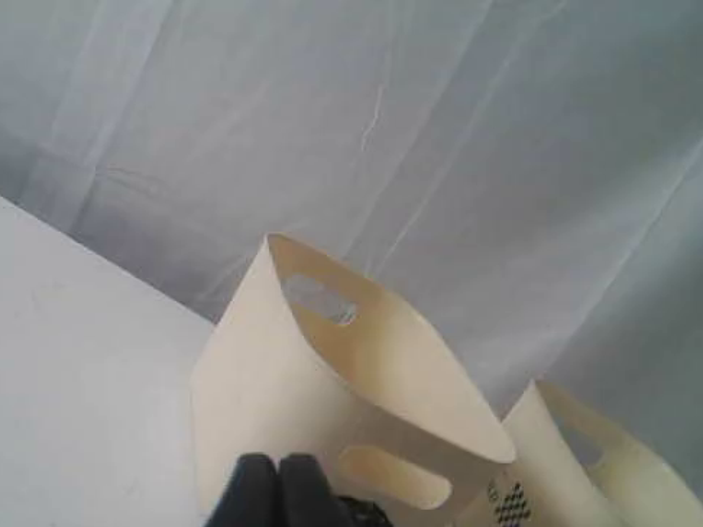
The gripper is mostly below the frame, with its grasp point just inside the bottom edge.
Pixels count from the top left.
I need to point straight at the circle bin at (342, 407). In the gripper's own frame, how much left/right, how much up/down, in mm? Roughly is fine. Right 40 millimeters, then down 115 millimeters.
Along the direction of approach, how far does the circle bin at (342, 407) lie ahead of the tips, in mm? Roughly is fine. Approximately 252 millimeters.
